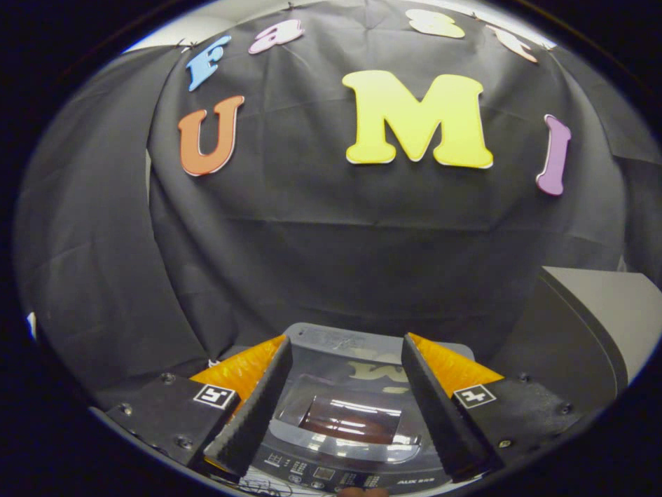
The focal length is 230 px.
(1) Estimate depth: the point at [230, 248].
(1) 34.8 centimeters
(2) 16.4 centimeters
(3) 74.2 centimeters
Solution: 3
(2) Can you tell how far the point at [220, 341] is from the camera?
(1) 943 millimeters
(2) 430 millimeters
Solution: 1
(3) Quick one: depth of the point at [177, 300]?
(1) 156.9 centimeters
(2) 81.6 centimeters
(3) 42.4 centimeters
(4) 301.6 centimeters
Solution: 2
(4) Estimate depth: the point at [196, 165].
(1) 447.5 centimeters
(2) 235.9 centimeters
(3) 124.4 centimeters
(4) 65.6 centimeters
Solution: 4
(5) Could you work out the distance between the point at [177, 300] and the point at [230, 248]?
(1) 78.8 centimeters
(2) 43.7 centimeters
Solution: 2
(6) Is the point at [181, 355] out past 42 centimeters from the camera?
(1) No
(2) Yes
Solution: 2
